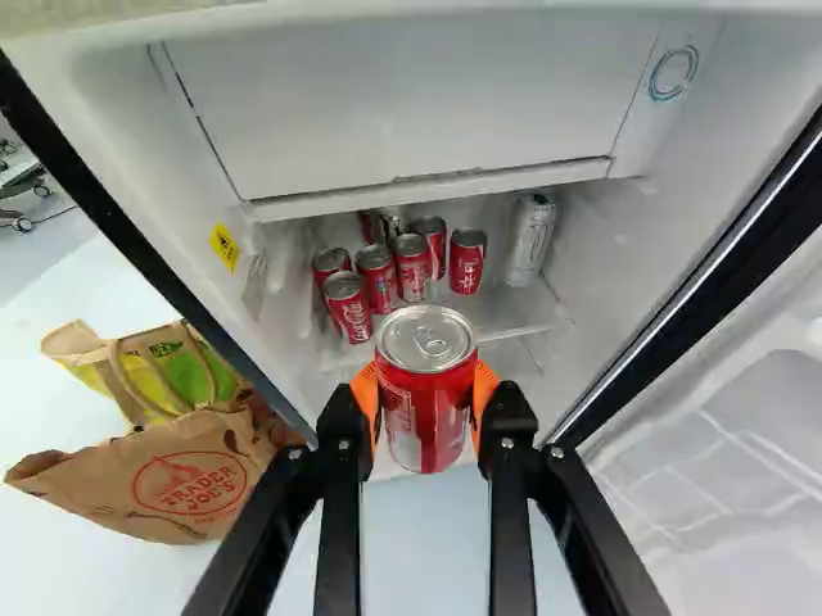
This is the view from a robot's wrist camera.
* **Distance (the fridge at (224, 135), the red can at (420, 422)) (m):** 0.232
* **the silver can at (532, 223) span across (m):** 0.060
* **distance camera to the red can at (420, 422) (m):** 0.160
* **the silver can at (532, 223) tip-to-tip length (m):** 0.148
